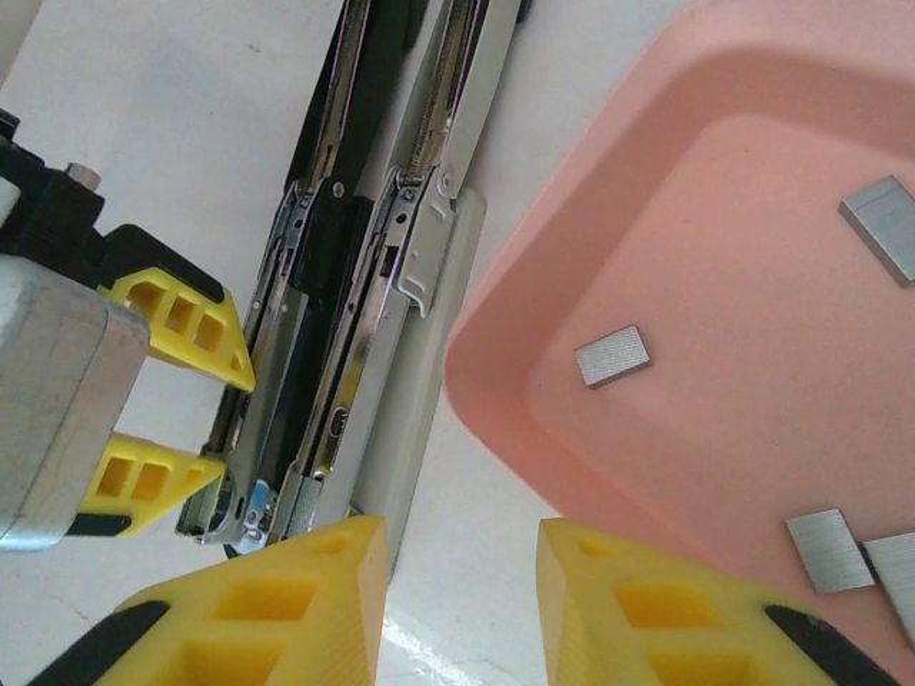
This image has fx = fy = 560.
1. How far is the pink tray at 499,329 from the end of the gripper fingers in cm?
It measures 7.6 cm.
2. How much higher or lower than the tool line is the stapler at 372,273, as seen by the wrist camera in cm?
Should be 0.8 cm up.
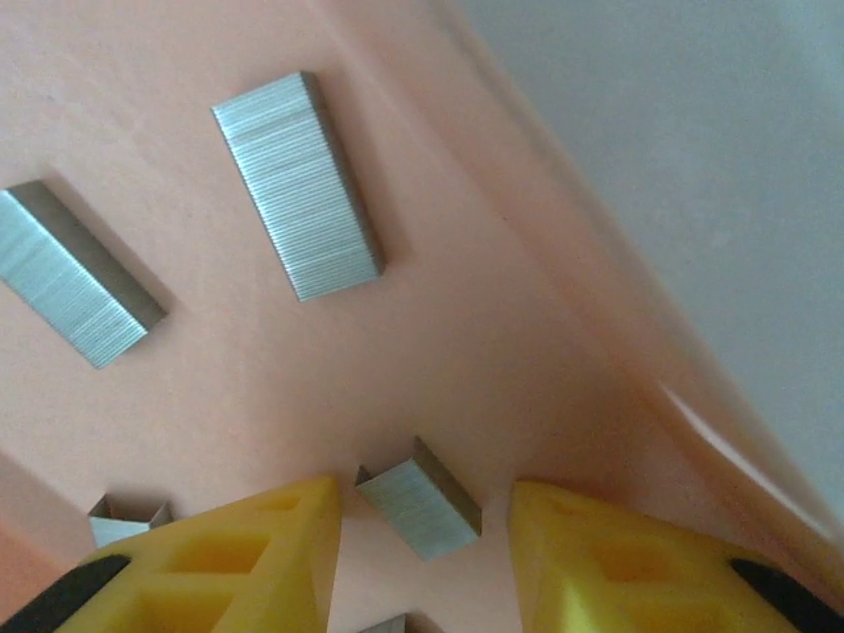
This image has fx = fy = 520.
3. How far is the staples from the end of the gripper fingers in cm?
It measures 0.7 cm.
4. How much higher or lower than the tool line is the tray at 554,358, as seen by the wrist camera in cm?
Should be 3.2 cm up.
